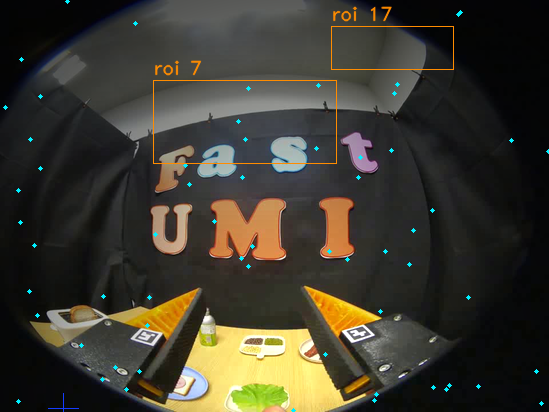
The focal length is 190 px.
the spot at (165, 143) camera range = 118 cm.
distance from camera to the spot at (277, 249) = 83 cm.
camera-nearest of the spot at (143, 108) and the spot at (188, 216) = The spot at (188, 216).
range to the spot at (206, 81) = 194 cm.
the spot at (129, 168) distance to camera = 116 cm.
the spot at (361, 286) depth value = 74 cm.
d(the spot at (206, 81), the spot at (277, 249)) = 266 cm.
